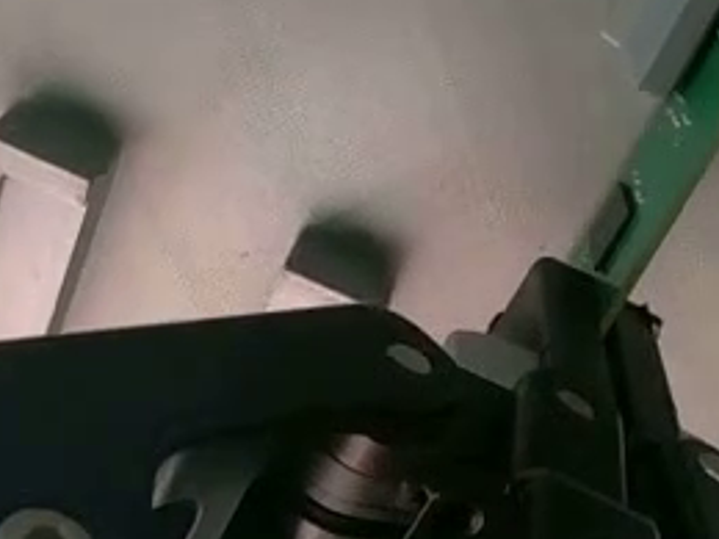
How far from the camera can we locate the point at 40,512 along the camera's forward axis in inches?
3.11

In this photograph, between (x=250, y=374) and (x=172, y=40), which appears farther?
(x=172, y=40)

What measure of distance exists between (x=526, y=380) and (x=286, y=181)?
0.064m

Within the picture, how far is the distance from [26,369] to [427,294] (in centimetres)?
9.6

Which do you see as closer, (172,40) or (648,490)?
(648,490)

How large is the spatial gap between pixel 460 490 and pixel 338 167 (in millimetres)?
73

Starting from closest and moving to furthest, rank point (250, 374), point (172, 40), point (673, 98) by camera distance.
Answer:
point (250, 374) < point (673, 98) < point (172, 40)

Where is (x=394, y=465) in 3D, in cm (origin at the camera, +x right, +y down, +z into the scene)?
(0.4, 2.0, 11.1)

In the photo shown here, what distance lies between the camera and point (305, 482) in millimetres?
110

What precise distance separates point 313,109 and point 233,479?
3.19 inches

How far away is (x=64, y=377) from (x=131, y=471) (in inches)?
0.46

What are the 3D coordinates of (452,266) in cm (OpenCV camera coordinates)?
(1.5, 0.0, 17.8)

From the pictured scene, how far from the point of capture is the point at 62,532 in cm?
7.8

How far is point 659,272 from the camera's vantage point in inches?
6.84

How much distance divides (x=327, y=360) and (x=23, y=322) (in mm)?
88

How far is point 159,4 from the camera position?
16.7 centimetres

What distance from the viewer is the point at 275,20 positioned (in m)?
0.166

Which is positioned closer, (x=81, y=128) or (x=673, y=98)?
(x=673, y=98)

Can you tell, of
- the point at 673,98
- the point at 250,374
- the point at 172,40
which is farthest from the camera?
the point at 172,40

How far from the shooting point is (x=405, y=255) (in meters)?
0.178

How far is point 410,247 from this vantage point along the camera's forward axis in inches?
6.98

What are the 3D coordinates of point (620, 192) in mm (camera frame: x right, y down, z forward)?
(39, -11, 161)

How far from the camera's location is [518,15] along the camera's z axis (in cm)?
16.1
